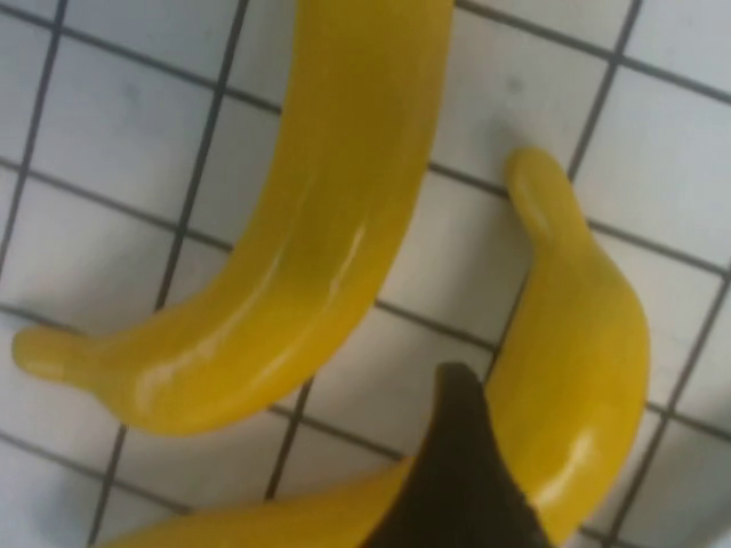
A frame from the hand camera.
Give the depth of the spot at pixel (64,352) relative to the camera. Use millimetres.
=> 193
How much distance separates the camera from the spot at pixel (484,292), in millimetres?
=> 191
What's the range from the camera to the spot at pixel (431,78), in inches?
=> 6.4
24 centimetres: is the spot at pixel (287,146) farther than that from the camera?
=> No.
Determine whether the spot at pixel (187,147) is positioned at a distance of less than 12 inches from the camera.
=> Yes.
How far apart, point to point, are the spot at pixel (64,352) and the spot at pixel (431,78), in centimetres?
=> 12.3
